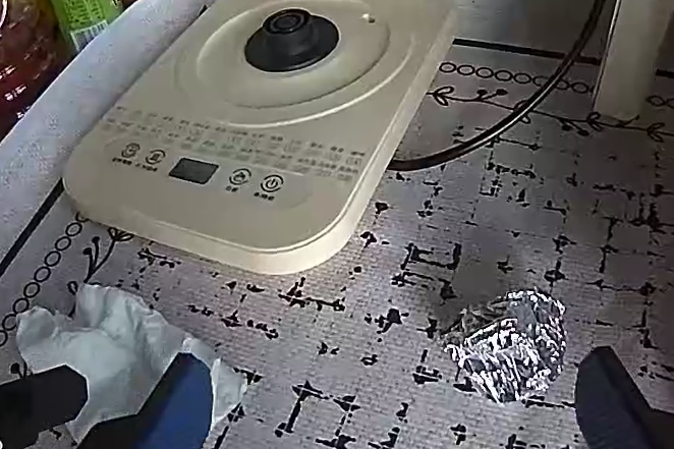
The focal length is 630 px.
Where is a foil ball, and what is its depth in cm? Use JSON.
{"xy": [509, 345], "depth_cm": 21.0}
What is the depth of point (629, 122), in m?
0.33
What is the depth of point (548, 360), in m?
0.21
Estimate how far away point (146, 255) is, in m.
0.30
